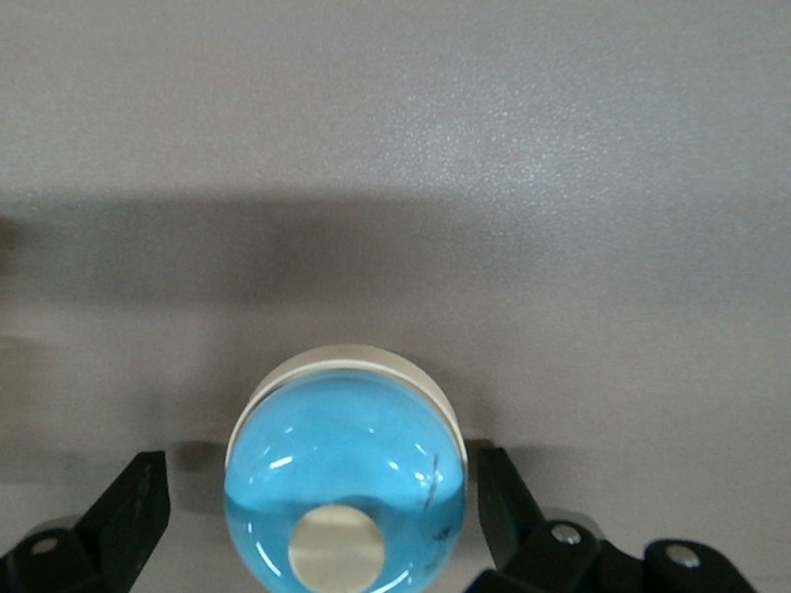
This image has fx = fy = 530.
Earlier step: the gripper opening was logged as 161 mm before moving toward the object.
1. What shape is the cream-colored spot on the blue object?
Round, like a circle
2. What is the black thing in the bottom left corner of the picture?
A gripper finger
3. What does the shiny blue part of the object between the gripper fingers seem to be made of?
It seems to be made of smooth, glossy plastic or painted metal.
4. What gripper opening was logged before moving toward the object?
The gripper opening was logged as 161 mm.
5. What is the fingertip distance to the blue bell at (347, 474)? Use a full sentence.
From the end effector fingertips to the blue bell at (347, 474) it is 2.1 inches.
